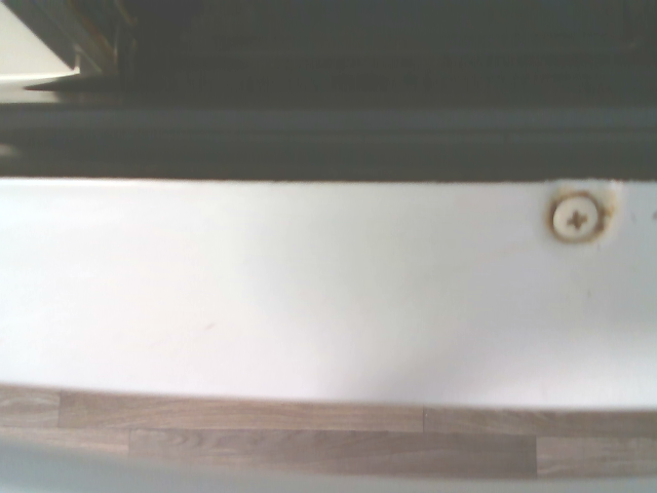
> At what distance from the camera does pixel x=397, y=471 appear? Roughly is fine.
870 mm
> I'd like to know the distance between pixel x=294, y=427 and pixel x=380, y=443. Roughly is fine.
123 mm
> the depth at pixel x=508, y=450? Roughly is fine.
872 mm
> Depth estimate for pixel x=294, y=427, please. Roughly is fine.
881 mm
> Estimate, in the real 3D scene, the distance from pixel x=508, y=450 to pixel x=543, y=426. Roughly is fine.
59 mm
